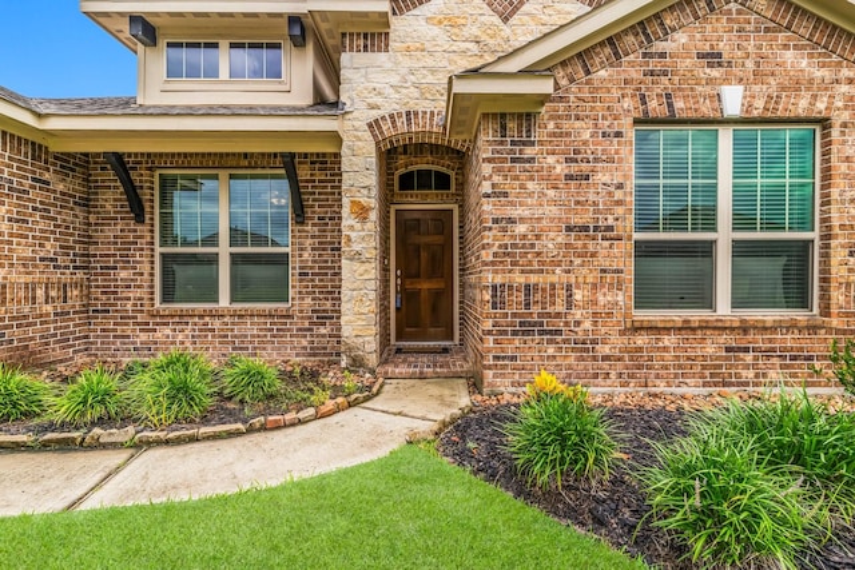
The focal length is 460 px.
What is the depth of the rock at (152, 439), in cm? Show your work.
Endpoints: (134, 438), (165, 437)
Actual size ≈ 25.0 cm
Apparent size = √((165 - 134)² + (438 - 437)²) = 31 px
Distance from the camera = focal length · actual size / apparent size = 460 · 25.0 / 31 = 371.0 cm
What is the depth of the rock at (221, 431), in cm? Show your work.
Endpoints: (197, 434), (245, 428)
Actual size ≈ 40.7 cm
Apparent size = √((245 - 197)² + (434 - 428)²) = 48 px
Distance from the camera = focal length · actual size / apparent size = 460 · 40.7 / 48 = 390.0 cm
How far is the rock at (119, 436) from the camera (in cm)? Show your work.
Endpoints: (98, 440), (135, 434)
Actual size ≈ 30.3 cm
Apparent size = √((135 - 98)² + (440 - 434)²) = 37 px
Distance from the camera = focal length · actual size / apparent size = 460 · 30.3 / 37 = 376.7 cm
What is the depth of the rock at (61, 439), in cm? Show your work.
Endpoints: (39, 439), (83, 438)
Actual size ≈ 35.6 cm
Apparent size = √((83 - 39)² + (439 - 438)²) = 44 px
Distance from the camera = focal length · actual size / apparent size = 460 · 35.6 / 44 = 372.2 cm
